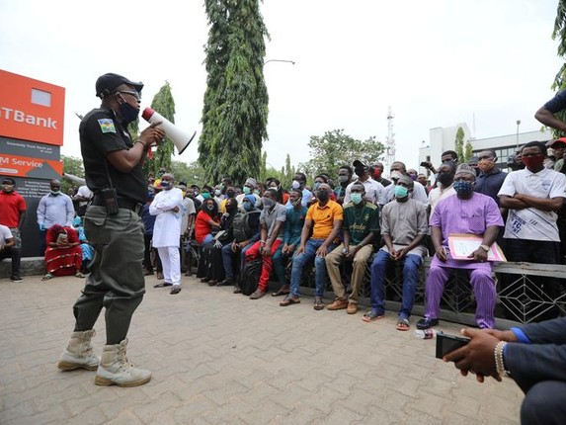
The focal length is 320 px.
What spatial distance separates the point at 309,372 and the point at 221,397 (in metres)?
0.76

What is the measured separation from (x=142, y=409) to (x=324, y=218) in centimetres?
371

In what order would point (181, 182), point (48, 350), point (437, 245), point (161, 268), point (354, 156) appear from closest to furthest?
1. point (48, 350)
2. point (437, 245)
3. point (161, 268)
4. point (181, 182)
5. point (354, 156)

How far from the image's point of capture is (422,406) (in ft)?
7.08

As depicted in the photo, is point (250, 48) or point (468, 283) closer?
point (468, 283)

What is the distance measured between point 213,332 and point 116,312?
4.82ft

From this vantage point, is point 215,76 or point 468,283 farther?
point 215,76

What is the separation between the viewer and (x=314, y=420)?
6.62 feet

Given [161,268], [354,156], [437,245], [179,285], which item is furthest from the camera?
[354,156]

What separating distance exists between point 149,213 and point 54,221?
2.71 metres

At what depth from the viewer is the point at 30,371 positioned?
2.68 meters

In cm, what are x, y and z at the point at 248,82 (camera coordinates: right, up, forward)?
(-151, 571, 1416)

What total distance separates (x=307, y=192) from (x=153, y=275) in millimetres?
4043

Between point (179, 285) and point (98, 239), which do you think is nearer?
point (98, 239)

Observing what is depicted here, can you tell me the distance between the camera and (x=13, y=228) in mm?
7210

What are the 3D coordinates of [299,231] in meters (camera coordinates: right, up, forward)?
(0.30, -0.34, 5.67)

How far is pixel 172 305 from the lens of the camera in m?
4.82

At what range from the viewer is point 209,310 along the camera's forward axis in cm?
458

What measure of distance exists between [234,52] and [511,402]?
15.3m

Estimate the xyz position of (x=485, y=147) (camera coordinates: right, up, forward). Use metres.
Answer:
(27.63, 8.83, 43.55)

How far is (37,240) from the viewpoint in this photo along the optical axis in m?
8.64

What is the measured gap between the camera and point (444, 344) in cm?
147

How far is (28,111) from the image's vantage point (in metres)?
8.14
